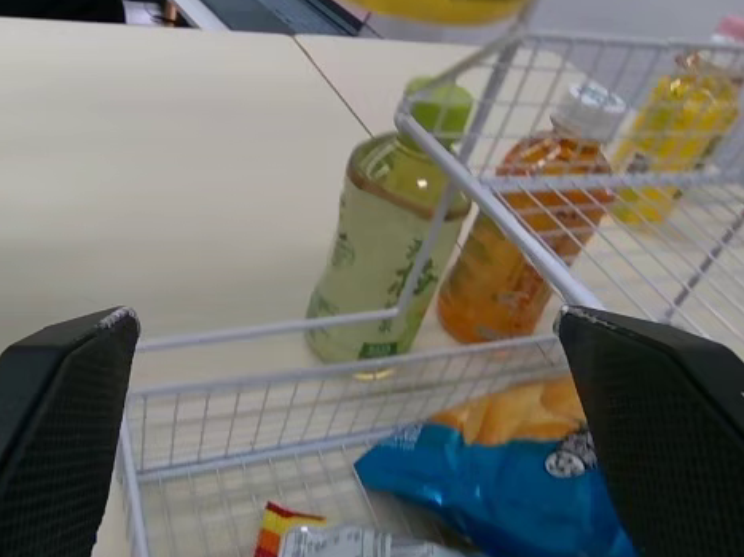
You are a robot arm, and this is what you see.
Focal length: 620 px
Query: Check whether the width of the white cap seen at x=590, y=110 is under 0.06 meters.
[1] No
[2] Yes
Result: 2
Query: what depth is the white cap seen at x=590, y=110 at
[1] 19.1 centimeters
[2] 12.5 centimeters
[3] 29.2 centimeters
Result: 3
